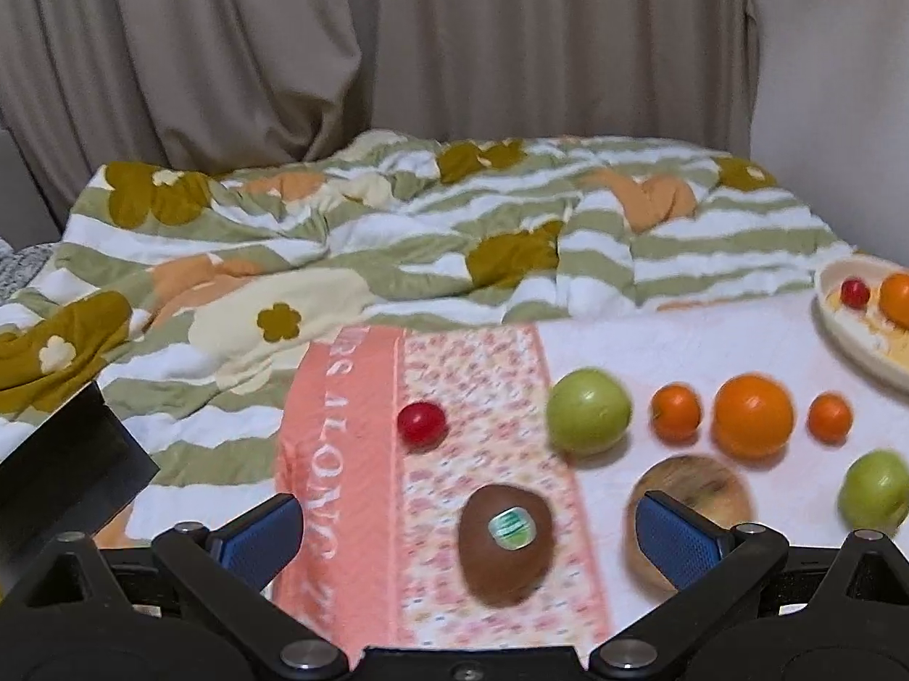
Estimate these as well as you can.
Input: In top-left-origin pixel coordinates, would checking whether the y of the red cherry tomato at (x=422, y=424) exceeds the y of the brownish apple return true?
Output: no
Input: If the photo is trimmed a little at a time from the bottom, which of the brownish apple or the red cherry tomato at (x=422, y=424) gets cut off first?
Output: the brownish apple
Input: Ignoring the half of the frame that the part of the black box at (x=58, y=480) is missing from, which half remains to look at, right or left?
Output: left
